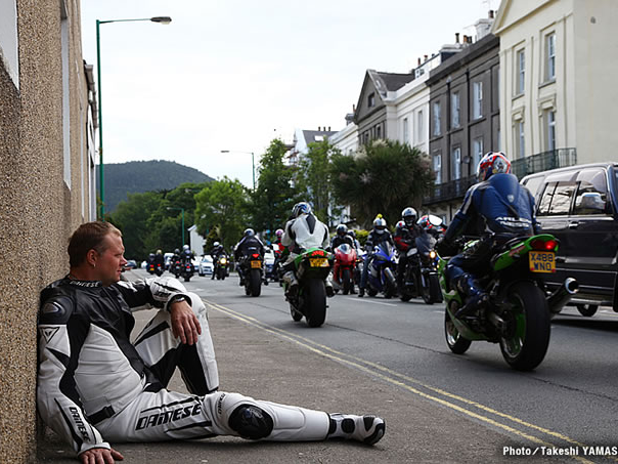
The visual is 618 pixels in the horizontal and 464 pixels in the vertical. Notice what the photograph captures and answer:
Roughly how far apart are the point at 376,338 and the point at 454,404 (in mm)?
4797

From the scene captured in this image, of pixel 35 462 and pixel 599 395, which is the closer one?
pixel 35 462

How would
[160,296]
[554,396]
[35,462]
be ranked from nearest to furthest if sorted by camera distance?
[35,462]
[160,296]
[554,396]

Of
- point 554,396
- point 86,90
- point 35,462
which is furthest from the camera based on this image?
point 86,90

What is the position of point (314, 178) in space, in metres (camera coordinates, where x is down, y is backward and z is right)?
(-3.93, -60.79, 0.42)

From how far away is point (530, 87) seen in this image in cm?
3892

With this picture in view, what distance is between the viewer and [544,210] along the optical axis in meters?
12.2

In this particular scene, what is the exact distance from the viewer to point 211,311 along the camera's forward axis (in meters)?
16.4

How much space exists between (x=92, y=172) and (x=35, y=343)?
24013 mm

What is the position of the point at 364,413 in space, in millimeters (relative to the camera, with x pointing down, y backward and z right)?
(1200, -5456, 369)

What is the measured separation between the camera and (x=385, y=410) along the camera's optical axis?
554 centimetres

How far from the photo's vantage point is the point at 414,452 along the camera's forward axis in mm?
4293

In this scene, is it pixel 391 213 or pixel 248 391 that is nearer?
pixel 248 391

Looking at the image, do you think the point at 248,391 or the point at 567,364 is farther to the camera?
the point at 567,364

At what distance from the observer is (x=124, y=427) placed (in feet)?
13.4

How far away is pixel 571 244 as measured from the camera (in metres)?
11.5

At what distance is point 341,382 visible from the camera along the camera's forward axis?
6764mm

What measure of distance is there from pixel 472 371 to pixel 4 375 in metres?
5.58

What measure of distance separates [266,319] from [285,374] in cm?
729

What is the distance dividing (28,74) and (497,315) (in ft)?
16.4

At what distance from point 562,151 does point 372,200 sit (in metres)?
14.8

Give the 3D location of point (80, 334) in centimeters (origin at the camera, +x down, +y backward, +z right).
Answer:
(50, -399, -111)

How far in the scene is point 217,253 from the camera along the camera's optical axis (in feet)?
136
